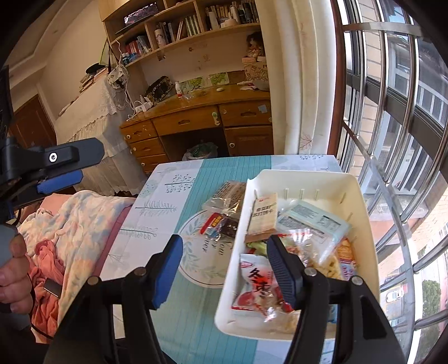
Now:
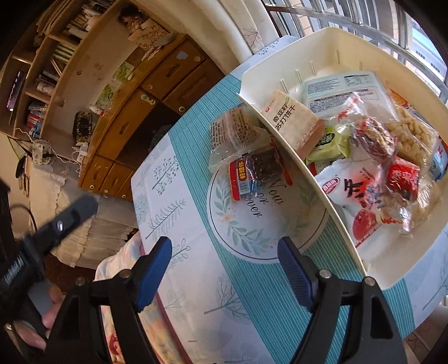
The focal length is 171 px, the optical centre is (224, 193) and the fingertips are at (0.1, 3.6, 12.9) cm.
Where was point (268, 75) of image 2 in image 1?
[279, 181]
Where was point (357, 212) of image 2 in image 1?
[250, 290]
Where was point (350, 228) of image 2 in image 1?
[239, 295]
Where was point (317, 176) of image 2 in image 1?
[244, 254]
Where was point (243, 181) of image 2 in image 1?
[212, 227]
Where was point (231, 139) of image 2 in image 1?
[225, 201]
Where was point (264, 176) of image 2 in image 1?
[225, 234]
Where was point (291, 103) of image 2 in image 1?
[273, 208]
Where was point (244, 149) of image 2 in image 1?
[227, 211]
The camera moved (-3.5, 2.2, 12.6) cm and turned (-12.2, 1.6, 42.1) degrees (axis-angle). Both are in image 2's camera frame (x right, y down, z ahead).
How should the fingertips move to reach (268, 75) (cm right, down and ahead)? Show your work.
Match in image 1: (279, 181)
Lens distortion: too large to triangulate
Depth ≈ 22.2 cm
Right of the camera ≈ 7.0 cm
Down from the camera ≈ -18.9 cm
From the fingertips = (right, down, depth) - fingertips = (7.0, -18.9, 22.2) - (0.1, 3.6, 12.9) = (6.9, -22.5, 9.3) cm
Is that point where the fingertips would close? no
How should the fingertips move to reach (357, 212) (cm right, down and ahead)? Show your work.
Match in image 1: (250, 290)
Lens distortion: too large to triangulate
Depth ≈ 14.4 cm
Right of the camera ≈ 14.5 cm
Down from the camera ≈ 2.1 cm
From the fingertips = (right, down, depth) - fingertips = (14.5, 2.1, 14.4) - (0.1, 3.6, 12.9) = (14.4, -1.5, 1.5) cm
Is that point where the fingertips would close? no
